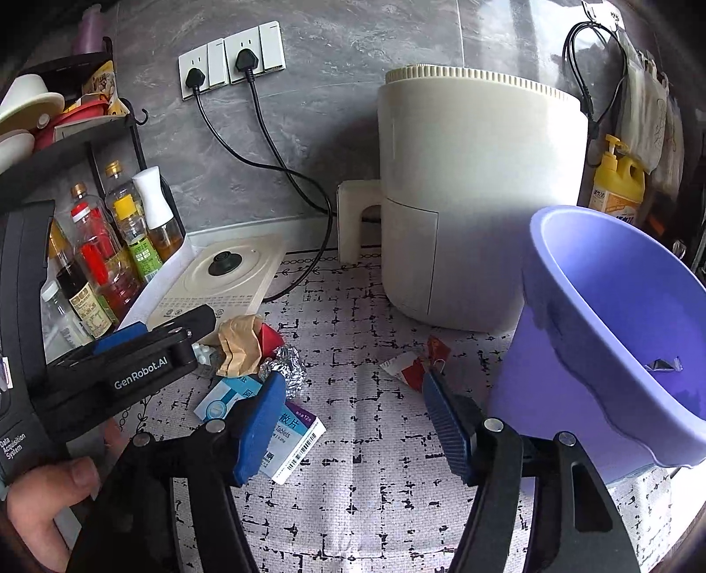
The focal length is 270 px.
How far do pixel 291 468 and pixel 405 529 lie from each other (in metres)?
0.10

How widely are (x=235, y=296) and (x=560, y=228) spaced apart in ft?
1.13

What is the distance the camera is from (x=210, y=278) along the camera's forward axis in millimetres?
360

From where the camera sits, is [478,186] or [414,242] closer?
[478,186]

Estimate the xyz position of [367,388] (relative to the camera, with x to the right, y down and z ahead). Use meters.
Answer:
(0.013, 0.079, 0.240)

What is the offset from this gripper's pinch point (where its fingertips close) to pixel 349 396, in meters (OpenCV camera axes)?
(-0.004, 0.049, 0.108)

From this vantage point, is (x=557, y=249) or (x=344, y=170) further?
(x=344, y=170)

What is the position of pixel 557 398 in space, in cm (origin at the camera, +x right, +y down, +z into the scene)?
(9.3, 4.4, 9.2)

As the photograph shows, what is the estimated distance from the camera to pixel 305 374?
26.0cm

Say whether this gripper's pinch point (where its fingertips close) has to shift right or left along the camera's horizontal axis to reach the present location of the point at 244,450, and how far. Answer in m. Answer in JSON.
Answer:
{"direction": "left", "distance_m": 0.033}

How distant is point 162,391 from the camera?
245 millimetres

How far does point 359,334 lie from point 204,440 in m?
0.23

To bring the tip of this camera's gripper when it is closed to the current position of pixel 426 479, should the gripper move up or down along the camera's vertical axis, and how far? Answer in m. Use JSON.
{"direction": "down", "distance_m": 0.100}

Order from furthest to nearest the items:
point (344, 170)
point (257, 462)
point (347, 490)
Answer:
point (344, 170) > point (347, 490) > point (257, 462)

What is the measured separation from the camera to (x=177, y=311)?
0.31 metres

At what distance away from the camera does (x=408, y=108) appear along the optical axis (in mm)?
161

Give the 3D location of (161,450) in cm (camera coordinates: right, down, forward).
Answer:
(-6.1, 4.7, 6.0)

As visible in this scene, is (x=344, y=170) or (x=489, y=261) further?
(x=344, y=170)

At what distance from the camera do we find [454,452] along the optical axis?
0.237 ft

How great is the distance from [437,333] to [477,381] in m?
0.07

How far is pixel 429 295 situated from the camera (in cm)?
25.7

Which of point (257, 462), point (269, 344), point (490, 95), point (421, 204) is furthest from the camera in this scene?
point (269, 344)

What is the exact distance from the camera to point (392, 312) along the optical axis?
0.32m

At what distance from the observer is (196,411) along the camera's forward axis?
204 millimetres

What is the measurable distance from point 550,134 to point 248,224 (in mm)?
454

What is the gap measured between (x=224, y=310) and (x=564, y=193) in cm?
37.3

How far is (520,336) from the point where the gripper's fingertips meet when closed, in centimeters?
10.2
